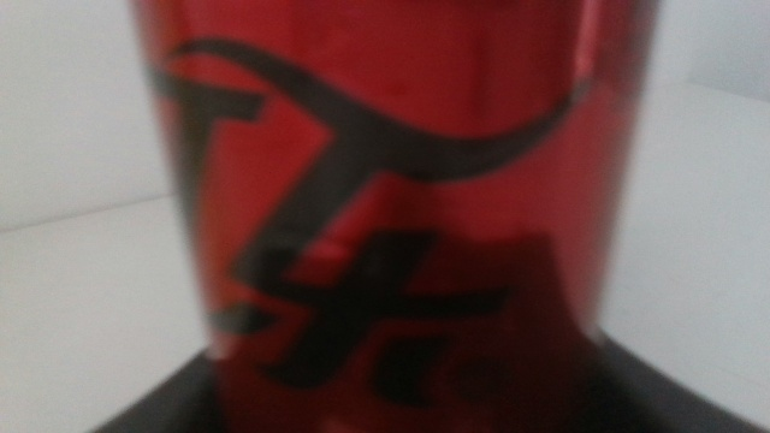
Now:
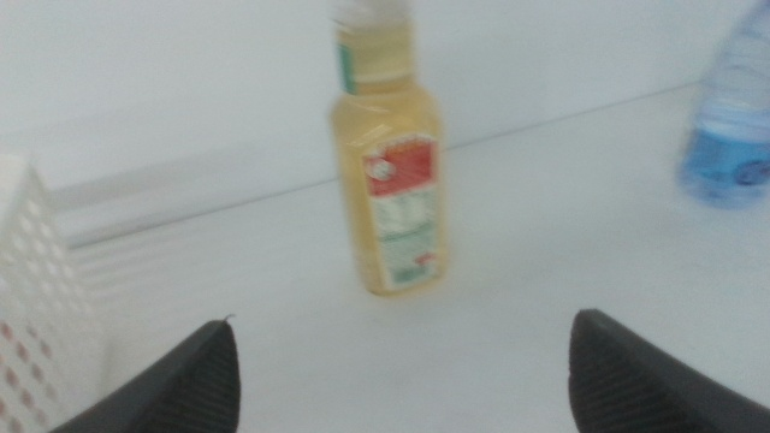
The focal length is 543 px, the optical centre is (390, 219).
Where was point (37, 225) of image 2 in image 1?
out of view
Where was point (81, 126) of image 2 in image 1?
out of view
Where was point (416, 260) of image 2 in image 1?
out of view
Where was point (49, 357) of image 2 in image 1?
out of view
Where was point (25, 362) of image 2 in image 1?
out of view
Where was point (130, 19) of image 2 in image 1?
out of view
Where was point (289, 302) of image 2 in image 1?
out of view
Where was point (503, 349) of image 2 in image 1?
out of view
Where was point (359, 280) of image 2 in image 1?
out of view
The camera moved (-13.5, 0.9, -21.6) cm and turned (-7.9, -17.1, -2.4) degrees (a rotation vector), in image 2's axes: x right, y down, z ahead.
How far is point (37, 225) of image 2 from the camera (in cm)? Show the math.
In image 1: out of view, so can't triangulate
Estimated depth ≈ 28.0 cm
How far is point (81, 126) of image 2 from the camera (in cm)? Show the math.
In image 1: out of view, so can't triangulate
Estimated depth ≈ 41.3 cm
